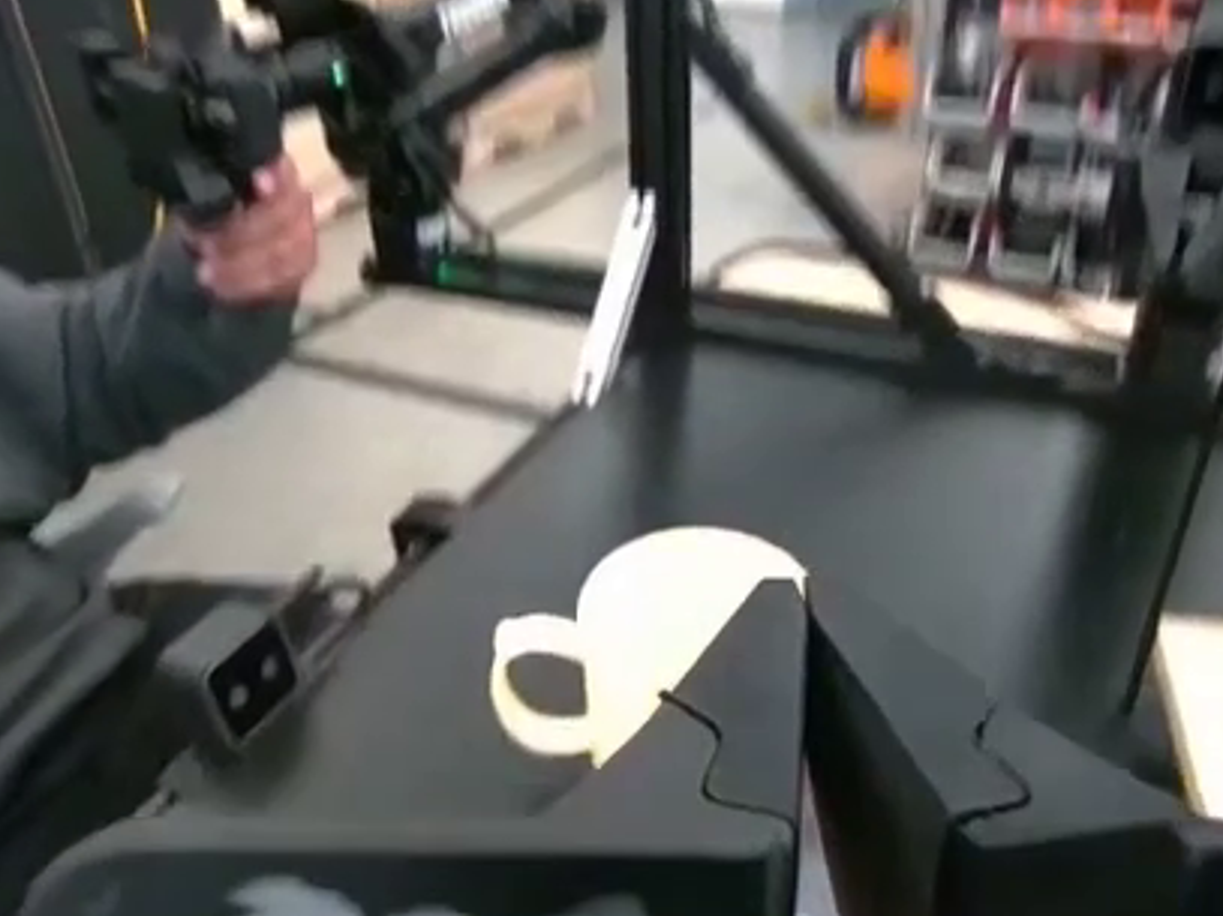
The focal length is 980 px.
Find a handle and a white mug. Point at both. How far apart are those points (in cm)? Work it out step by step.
Handle: pixel (533, 635), depth ≈ 34.9 cm
White mug: pixel (668, 590), depth ≈ 35.5 cm
Offset across the image ≈ 5.1 cm
Depth offset = 35.5 - 34.9 = 0.6 cm
Distance = sqrt(offset across the image^2 + depth offset^2) = sqrt(5.1^2 + 0.6^2) = 5.1 cm
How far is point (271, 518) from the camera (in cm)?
197.2
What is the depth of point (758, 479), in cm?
57.2
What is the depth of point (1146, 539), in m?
0.53
